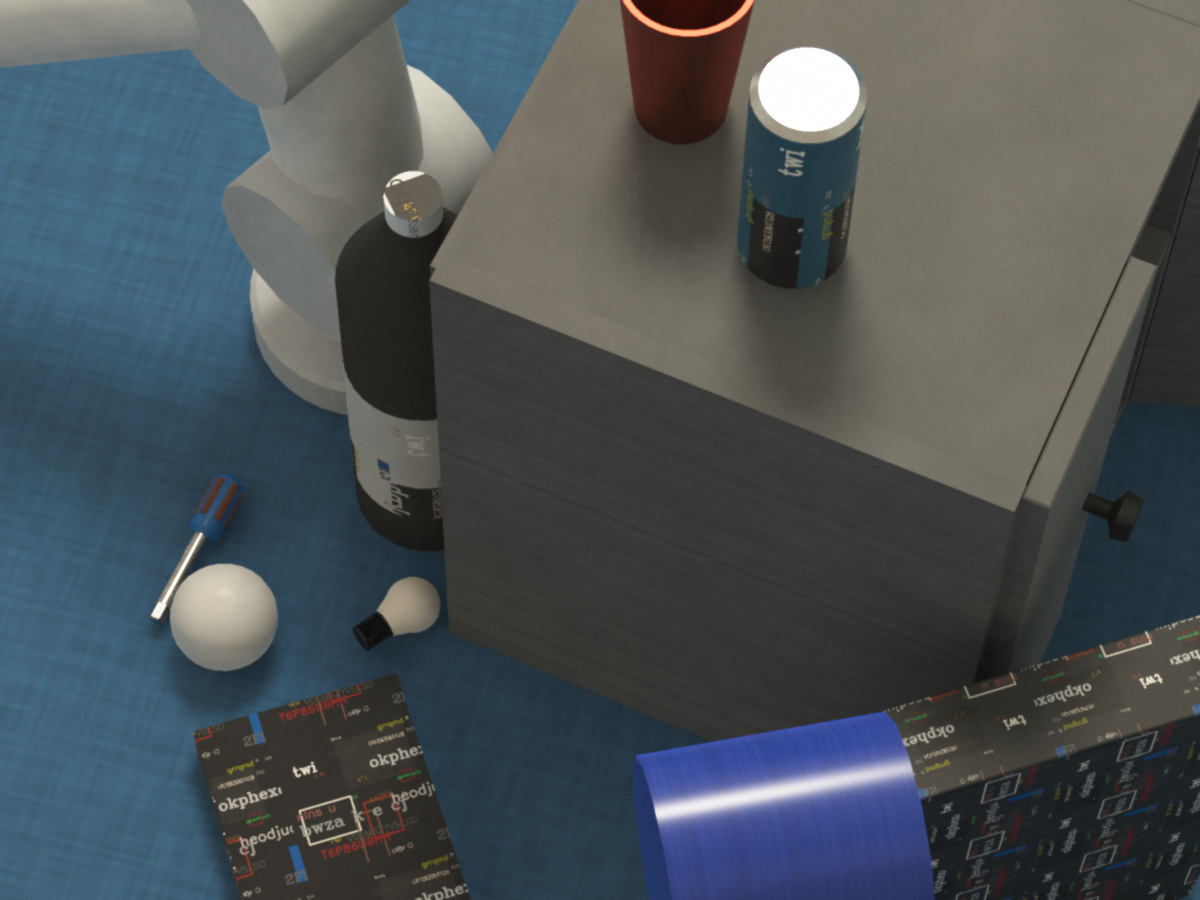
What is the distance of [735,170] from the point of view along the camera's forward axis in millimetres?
1766

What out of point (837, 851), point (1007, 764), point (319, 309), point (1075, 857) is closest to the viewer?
point (837, 851)

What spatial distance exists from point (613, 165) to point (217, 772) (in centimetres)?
44.7

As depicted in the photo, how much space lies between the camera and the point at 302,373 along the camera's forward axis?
2.114 m

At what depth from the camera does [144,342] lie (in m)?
2.161

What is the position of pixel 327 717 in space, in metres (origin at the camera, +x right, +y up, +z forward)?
(-0.152, -0.149, 2.011)

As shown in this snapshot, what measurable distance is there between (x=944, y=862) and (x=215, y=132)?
70.9 cm

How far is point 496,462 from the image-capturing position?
1.864 metres

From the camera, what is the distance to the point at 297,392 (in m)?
2.137

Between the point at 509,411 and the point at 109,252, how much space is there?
0.467 meters

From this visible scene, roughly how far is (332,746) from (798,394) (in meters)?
0.428

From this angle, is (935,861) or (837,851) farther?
(935,861)

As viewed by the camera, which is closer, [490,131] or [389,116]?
[389,116]

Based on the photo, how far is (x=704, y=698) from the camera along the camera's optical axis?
6.546 ft

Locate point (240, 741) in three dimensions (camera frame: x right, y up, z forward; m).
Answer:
(-0.199, -0.162, 2.003)

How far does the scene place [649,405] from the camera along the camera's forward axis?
1.742 meters

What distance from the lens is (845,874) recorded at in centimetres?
155.3
